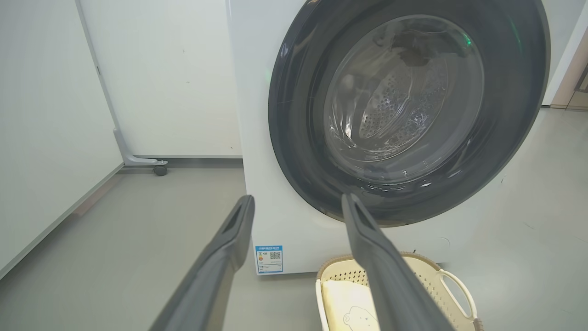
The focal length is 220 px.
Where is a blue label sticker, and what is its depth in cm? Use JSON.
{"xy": [269, 260], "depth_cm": 56.4}
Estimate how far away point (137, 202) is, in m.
0.884
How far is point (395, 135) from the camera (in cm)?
47.3
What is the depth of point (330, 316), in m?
0.431
